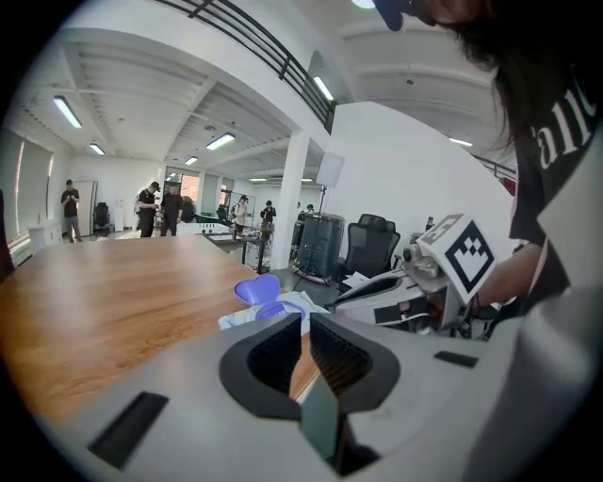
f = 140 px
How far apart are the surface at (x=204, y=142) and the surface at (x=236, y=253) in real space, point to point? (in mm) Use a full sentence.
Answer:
The straight-line distance between the surface at (x=204, y=142) and the surface at (x=236, y=253) is 3289 mm.
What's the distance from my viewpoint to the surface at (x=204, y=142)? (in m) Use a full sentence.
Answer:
The surface at (x=204, y=142) appears at a camera distance of 3.011 m.
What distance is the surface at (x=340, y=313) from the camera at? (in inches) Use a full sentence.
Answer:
In camera coordinates, the surface at (x=340, y=313) has a depth of 6.2 in.
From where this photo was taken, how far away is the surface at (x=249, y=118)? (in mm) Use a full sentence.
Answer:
The distance between the lens and the surface at (x=249, y=118) is 2070 mm.
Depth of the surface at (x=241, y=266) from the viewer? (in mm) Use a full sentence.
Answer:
From the viewpoint of this photo, the surface at (x=241, y=266) is 534 mm away.
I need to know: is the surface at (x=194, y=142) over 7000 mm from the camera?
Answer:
nope
